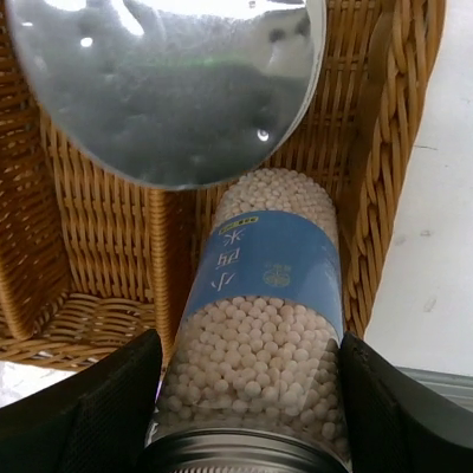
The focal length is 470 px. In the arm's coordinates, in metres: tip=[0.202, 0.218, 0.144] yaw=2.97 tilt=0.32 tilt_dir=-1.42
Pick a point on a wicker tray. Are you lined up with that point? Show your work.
Wicker tray: pixel (37, 259)
Where the gripper would land: (250, 342)
Offset right in the picture ≈ -0.139 m
Offset up in the picture ≈ -0.036 m (measured parallel to the ground, though from here the point appears above the landing spot)
Picture right, in the arm's axes = (cos(yaw), sin(yaw)) = (cos(2.97), sin(2.97)) = (-0.985, 0.171)
Picture up, in the arm's axes = (-sin(yaw), cos(yaw)) = (-0.171, -0.985)
Move = offset right * picture right + offset up * picture up = -0.139 * (-0.985, 0.171) + (-0.036) * (-0.171, -0.985) = (0.143, 0.012) m
Goal = tip + move = (0.202, 0.218) + (0.143, 0.012) = (0.345, 0.230) m
Length of the move = sqrt(0.143^2 + 0.012^2) = 0.144 m
Lined up (within 0.02 m)? 0.144 >= 0.02, so no
